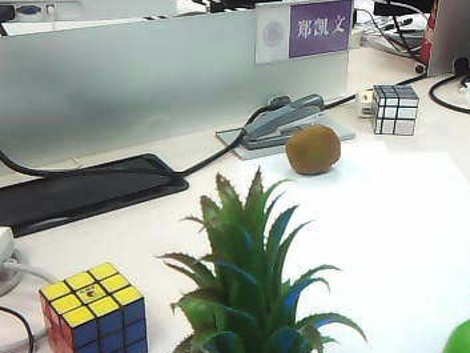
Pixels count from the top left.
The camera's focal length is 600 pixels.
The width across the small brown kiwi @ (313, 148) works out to 6.6 centimeters.
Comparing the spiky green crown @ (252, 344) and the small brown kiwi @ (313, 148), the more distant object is the small brown kiwi.
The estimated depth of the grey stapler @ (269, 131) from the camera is 82.1 centimeters.
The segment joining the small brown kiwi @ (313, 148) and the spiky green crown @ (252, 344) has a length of 47.9 centimeters.
